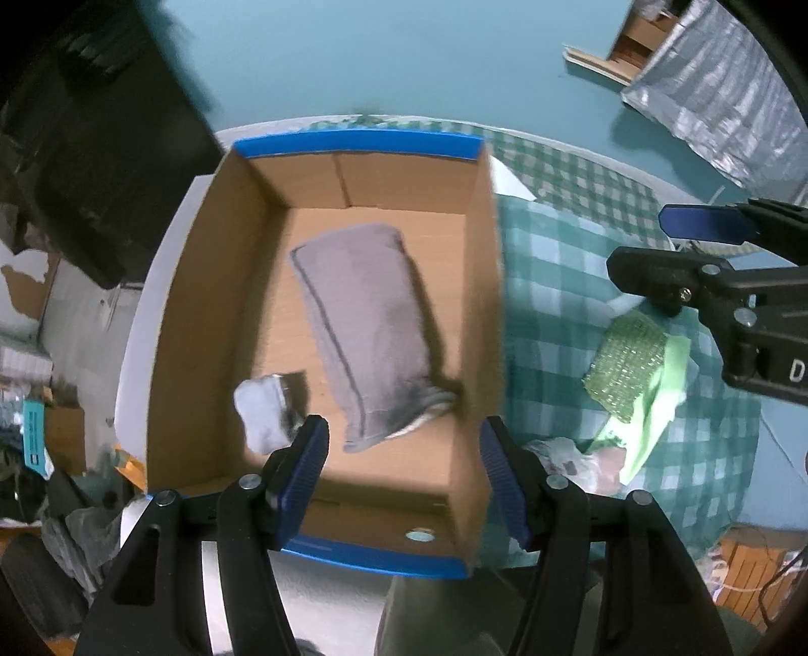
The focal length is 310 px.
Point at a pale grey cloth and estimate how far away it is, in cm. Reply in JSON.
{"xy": [363, 311], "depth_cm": 23.6}
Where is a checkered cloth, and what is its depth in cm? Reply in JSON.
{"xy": [559, 290], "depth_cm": 29.1}
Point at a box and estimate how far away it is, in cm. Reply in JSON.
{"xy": [231, 313], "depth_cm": 26.9}
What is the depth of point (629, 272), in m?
0.091
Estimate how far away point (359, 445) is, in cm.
20.8
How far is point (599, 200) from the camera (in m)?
0.700
